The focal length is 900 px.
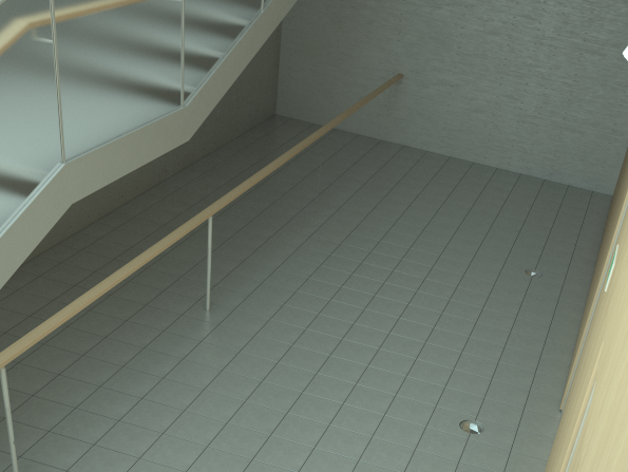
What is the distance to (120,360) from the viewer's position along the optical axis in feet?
22.6

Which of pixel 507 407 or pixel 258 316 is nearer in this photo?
pixel 507 407

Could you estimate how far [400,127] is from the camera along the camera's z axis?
12850 mm

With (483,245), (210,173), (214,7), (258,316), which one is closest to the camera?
(214,7)

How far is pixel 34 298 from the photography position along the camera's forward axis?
7638mm

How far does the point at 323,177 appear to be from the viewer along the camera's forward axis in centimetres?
1125

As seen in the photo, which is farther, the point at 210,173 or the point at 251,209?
the point at 210,173

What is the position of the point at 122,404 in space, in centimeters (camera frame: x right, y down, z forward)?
(-134, 115, 632)

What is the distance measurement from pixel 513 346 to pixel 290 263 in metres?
2.32

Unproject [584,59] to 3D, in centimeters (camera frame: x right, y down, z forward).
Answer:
(330, -208, 1179)

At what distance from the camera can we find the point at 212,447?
5.95 meters

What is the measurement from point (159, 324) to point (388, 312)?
2028mm

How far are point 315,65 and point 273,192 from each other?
299 cm

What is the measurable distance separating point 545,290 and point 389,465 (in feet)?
12.0

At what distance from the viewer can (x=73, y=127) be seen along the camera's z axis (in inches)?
224

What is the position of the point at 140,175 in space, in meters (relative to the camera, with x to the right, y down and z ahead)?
(-1.75, -0.55, 9.97)

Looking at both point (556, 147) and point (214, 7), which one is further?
point (556, 147)

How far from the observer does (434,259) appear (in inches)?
370

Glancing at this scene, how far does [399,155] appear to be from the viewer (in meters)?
12.4

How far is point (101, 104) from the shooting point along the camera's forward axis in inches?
235

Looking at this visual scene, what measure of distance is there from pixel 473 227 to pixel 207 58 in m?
4.17

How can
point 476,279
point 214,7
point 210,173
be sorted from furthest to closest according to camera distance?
point 210,173 > point 476,279 > point 214,7

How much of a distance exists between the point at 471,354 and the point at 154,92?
3156 millimetres
